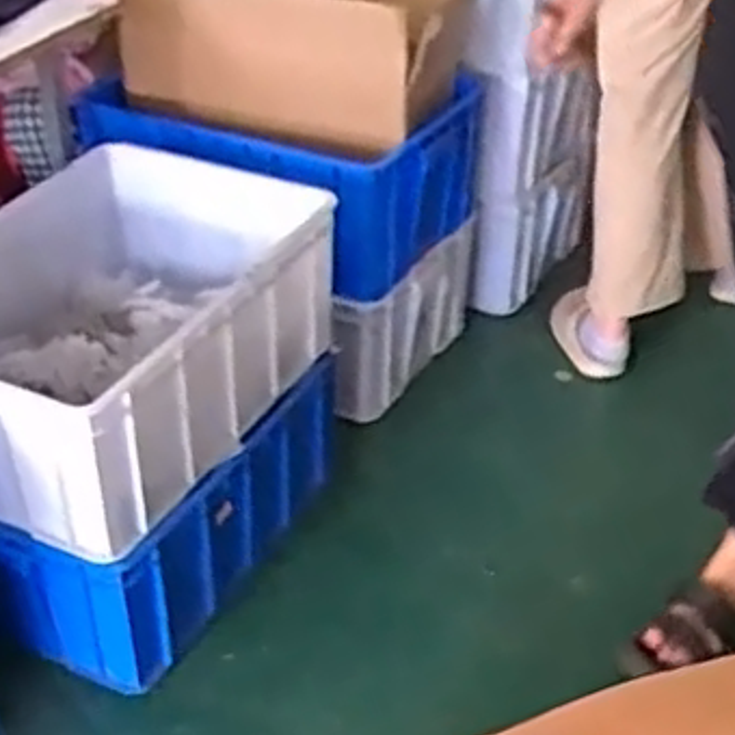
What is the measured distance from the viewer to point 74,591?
154.1 cm

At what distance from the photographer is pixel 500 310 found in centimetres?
246.6

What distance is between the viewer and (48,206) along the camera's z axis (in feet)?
5.893

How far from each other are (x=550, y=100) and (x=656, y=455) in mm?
755

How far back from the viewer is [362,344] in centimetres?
204.0

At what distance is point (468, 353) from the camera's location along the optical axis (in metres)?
2.403

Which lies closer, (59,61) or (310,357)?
(310,357)

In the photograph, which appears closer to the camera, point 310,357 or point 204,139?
point 310,357

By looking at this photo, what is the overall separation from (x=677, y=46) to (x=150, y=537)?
123.8 cm

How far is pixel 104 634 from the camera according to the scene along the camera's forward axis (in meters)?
1.539

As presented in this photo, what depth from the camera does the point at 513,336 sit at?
239.6 cm

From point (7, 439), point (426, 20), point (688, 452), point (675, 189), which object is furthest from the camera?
point (675, 189)

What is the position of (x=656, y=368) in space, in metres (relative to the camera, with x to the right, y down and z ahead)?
(0.497, 0.007, 2.136)

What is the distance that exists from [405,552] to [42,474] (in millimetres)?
659

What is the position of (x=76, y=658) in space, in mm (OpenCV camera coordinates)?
(-396, 394, 1593)

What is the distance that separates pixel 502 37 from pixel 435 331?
0.512 m

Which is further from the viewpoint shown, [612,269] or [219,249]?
[612,269]

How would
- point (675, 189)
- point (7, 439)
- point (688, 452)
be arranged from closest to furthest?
point (7, 439) < point (688, 452) < point (675, 189)

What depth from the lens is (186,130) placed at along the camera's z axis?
2021mm

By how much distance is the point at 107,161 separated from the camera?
5.983 feet

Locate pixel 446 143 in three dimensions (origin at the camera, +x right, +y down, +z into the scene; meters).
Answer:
(0.125, -0.354, 2.029)

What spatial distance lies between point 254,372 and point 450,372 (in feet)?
2.489

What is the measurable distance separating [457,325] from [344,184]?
24.32 inches
